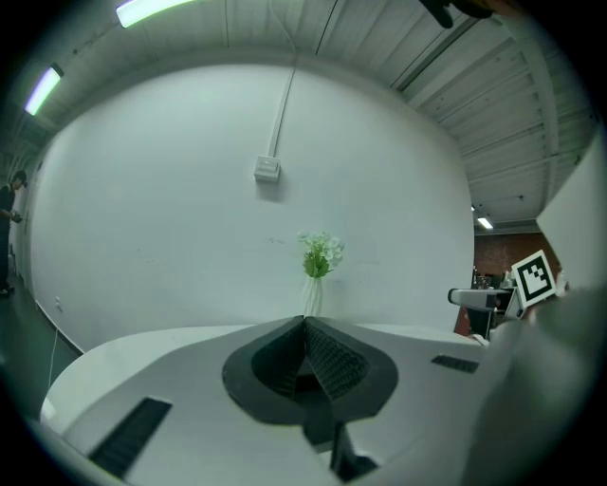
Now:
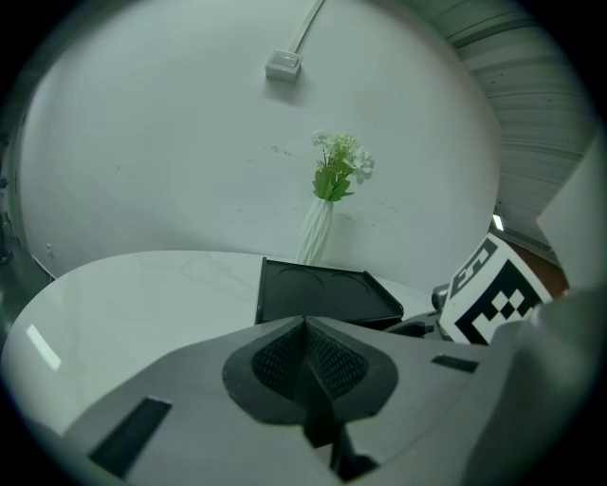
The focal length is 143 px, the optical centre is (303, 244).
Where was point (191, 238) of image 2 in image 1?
[209, 314]
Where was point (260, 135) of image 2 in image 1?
[258, 230]
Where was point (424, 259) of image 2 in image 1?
[416, 294]
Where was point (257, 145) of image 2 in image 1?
[257, 238]
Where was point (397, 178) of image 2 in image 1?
[371, 238]
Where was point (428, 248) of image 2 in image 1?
[416, 283]
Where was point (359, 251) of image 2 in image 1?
[353, 305]
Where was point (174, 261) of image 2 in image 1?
[200, 335]
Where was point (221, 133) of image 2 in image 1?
[228, 230]
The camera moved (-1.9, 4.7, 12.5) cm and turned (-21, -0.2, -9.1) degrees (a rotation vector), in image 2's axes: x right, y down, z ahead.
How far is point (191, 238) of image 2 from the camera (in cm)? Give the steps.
In image 1: (209, 314)
Lens distortion: too large to triangulate
Depth by eye ≈ 39.1 cm
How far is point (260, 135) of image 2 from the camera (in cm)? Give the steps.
In image 1: (258, 230)
Lens distortion: too large to triangulate
Depth by eye ≈ 33.2 cm
